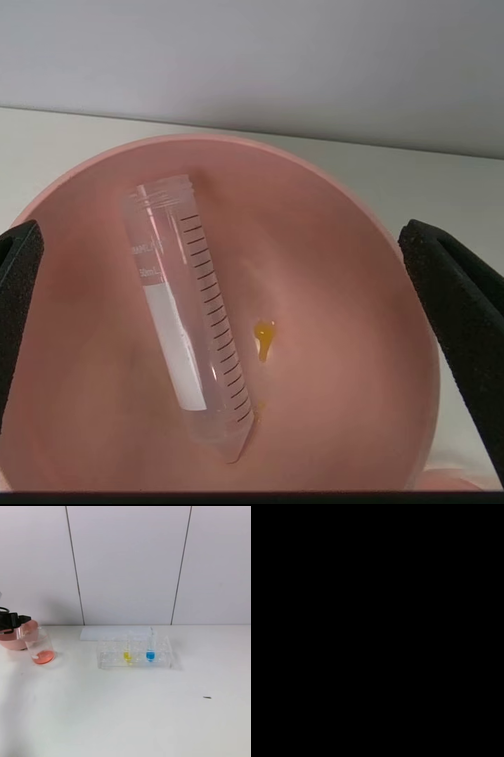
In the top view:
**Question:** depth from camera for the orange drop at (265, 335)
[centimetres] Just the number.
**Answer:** 22

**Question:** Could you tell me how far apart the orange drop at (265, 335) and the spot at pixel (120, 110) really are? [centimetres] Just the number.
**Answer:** 15

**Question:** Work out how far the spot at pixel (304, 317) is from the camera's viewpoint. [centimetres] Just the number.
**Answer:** 21

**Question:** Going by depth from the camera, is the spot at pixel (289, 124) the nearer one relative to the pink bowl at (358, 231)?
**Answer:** no

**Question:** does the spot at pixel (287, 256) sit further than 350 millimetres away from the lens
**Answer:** no

